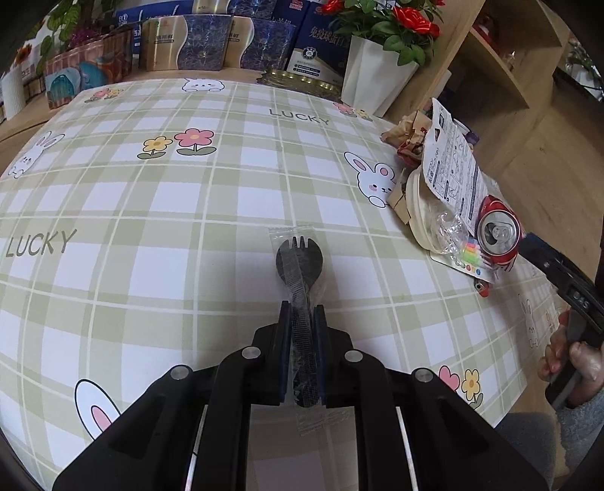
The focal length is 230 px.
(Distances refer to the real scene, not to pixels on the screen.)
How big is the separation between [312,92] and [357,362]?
57.7 centimetres

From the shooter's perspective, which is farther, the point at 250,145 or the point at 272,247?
the point at 250,145

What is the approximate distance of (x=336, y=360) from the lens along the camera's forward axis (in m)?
0.071

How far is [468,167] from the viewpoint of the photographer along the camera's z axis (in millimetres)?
203

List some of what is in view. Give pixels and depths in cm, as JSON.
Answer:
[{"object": "black plastic spork", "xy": [298, 287], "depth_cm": 13.4}, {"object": "white printed sheet", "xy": [451, 172], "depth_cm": 19.0}, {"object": "pale round lid", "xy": [419, 215], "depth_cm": 18.3}, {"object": "green checked tablecloth", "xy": [151, 212], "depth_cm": 13.7}, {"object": "crushed red can", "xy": [498, 236], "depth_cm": 18.4}]

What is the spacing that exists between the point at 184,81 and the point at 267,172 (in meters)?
0.290

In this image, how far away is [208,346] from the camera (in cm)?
10.6

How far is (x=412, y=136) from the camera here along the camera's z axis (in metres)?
0.280

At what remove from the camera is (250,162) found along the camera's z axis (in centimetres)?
19.6

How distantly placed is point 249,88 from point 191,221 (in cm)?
30.0

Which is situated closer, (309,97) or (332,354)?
(332,354)

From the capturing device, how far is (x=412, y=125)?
278 mm

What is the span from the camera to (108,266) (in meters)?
0.106

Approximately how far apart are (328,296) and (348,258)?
3.7 centimetres

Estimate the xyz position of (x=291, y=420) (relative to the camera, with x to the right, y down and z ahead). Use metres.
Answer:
(-0.004, 0.087, 0.096)

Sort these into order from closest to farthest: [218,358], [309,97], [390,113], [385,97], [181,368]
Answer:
[181,368] → [218,358] → [309,97] → [385,97] → [390,113]

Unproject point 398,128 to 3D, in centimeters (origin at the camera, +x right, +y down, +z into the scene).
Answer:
(14.8, -18.6, 29.4)

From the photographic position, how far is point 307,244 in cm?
15.7
